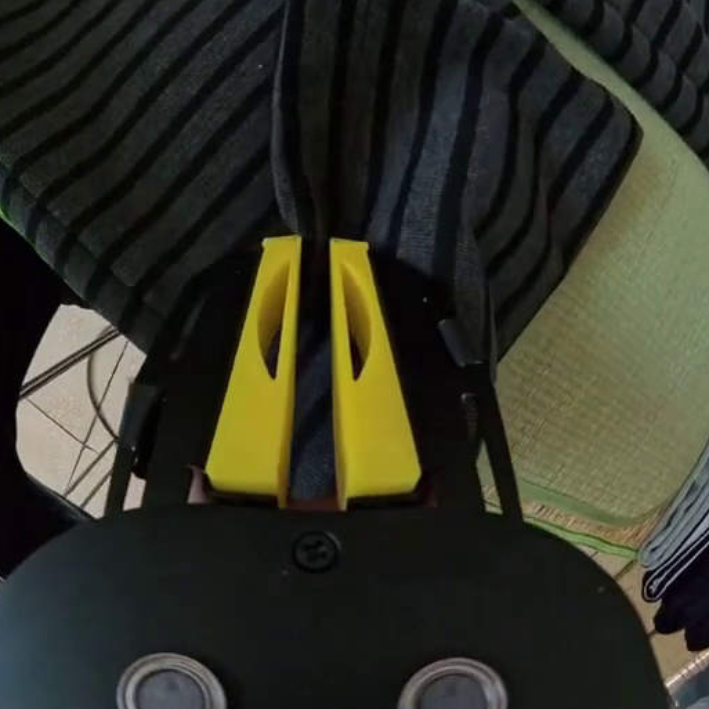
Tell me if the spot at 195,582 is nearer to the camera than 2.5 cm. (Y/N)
N.
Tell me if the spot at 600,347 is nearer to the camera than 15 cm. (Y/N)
N.
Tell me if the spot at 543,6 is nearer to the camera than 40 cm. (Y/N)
Y.
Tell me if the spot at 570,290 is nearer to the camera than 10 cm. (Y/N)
N.
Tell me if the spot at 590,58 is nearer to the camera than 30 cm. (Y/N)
Y.
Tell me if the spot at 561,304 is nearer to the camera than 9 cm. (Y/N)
N.
